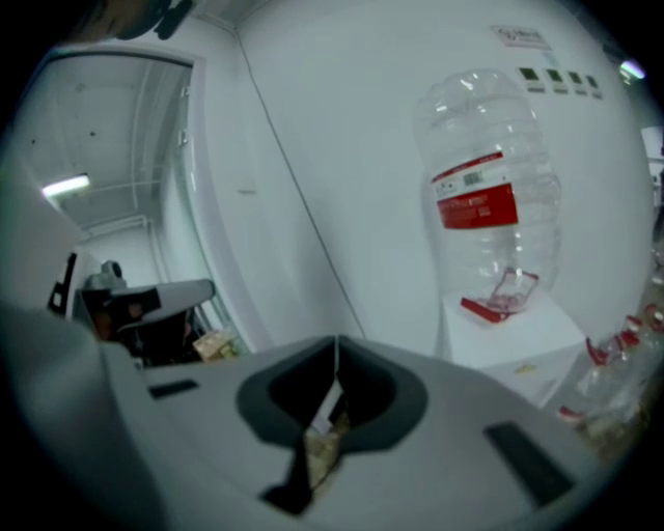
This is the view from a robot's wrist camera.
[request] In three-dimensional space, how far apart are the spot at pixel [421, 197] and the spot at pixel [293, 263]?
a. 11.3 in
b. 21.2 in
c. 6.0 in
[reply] b
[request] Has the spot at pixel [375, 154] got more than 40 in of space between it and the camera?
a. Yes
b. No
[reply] b
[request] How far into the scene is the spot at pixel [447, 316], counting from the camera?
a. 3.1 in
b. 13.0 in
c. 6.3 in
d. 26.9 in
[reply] b
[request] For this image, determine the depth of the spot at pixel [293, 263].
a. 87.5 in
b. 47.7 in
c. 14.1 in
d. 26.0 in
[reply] d
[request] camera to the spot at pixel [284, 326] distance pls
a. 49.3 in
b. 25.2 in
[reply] b
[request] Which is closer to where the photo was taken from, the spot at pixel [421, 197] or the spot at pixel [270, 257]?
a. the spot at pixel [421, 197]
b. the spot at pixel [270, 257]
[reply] a
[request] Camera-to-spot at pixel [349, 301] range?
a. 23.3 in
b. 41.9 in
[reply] a
